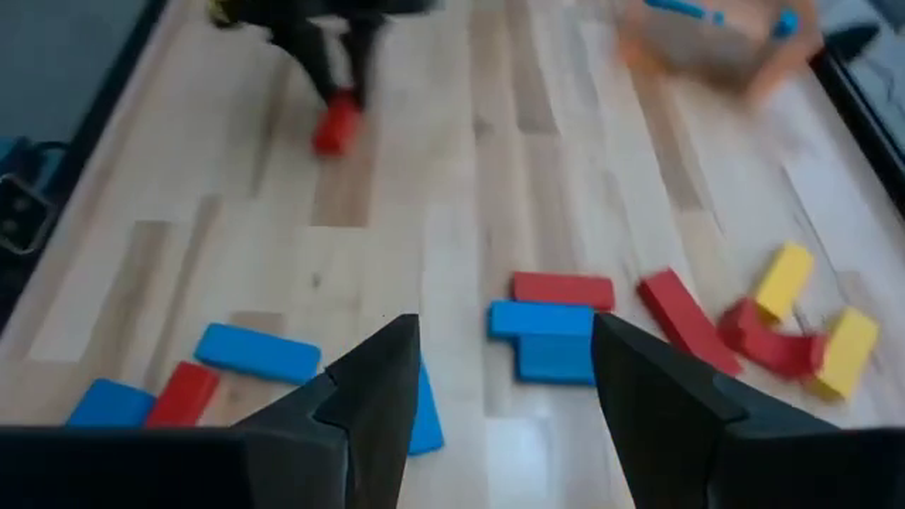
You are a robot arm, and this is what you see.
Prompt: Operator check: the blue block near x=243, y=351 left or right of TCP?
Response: Left.

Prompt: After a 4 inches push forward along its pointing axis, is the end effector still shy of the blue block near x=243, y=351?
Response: Yes.

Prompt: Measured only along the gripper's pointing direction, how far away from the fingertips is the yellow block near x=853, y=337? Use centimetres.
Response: ~20.3 centimetres.

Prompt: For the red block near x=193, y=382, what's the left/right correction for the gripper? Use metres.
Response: Left by 0.175 metres.

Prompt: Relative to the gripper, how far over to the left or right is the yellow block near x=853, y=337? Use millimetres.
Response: Right by 283 millimetres.

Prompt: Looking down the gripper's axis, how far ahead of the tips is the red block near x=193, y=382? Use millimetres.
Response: ~139 millimetres.

